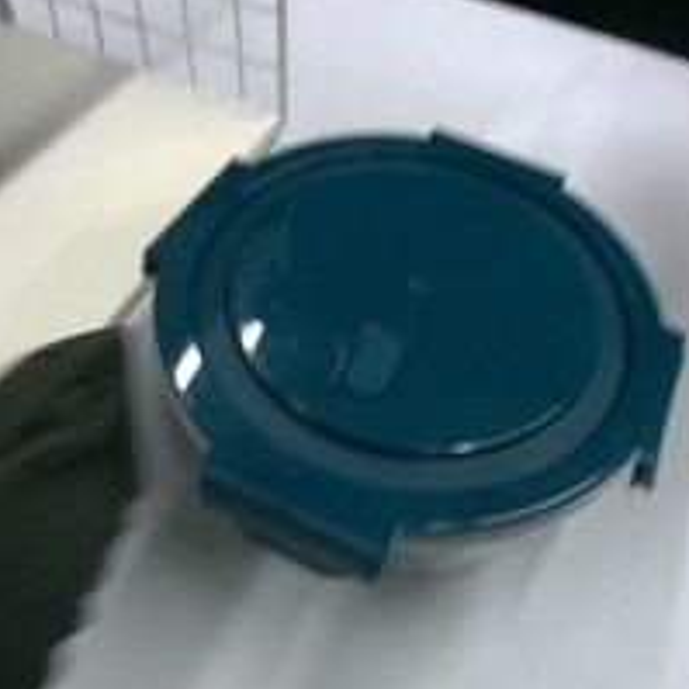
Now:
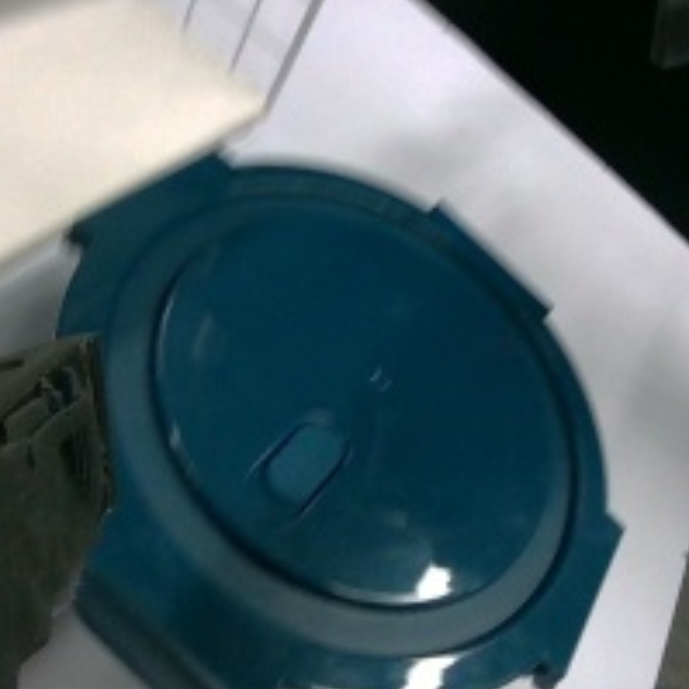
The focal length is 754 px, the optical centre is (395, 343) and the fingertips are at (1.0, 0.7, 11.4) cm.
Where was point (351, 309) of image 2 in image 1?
[378, 239]
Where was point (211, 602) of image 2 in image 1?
[329, 485]
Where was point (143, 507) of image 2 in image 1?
[258, 433]
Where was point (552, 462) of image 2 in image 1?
[598, 299]
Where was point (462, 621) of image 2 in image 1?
[552, 442]
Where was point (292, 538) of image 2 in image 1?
[381, 422]
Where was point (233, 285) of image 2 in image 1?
[278, 256]
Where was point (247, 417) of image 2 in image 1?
[317, 347]
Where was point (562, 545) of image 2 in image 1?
[628, 360]
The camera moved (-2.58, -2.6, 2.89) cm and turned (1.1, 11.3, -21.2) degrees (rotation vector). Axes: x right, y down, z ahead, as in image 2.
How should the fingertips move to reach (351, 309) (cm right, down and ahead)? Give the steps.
Same point in image 1: (378, 239)
Lens distortion: small
With the camera's turn undone = (378, 239) rotated by (-1.1, -11.3, 21.2) degrees = (268, 225)
Disparity in y = 225 - 309 = -84 px
Pixels from centre = 225 - 343 = -118 px
Depth = (focal length * move down - pixels from centre * move ahead) / disparity = (754 * (-2.6) - (-118) * 2.89) / (-84) = (-1960.4 - (-341.02)) / (-84) = -1619.38 / (-84) = 19.3 cm
Right of the camera = (x - centre x) * depth / focal length = (351 - 395) * 19.3 / 754 = -1.1 cm
Down from the camera = (y - centre y) * depth / focal length = (309 - 343) * 19.3 / 754 = -0.9 cm
Offset = (right, down, depth) - fingertips = (-1.1, -0.9, 19.3) - (1.0, 0.7, 11.4) = (-2.1, -1.6, 7.9) cm
Between the fingers? no
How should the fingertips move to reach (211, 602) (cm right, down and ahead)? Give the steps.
Same point in image 1: (329, 485)
Lens distortion: small
With the camera's turn undone = (329, 485) rotated by (-1.1, -11.3, 21.2) degrees = (124, 443)
Disparity in y = 443 - 602 = -159 px
Pixels from centre = 443 - 343 = 100 px
Depth = (focal length * move down - pixels from centre * move ahead) / disparity = (754 * (-2.6) - 100 * 2.89) / (-159) = (-1960.4 - 289) / (-159) = -2249.4 / (-159) = 14.1 cm
Right of the camera = (x - centre x) * depth / focal length = (211 - 395) * 14.1 / 754 = -3.4 cm
Down from the camera = (y - centre y) * depth / focal length = (602 - 343) * 14.1 / 754 = 4.8 cm
Offset = (right, down, depth) - fingertips = (-3.4, 4.8, 14.1) - (1.0, 0.7, 11.4) = (-4.4, 4.1, 2.7) cm
Between the fingers? no
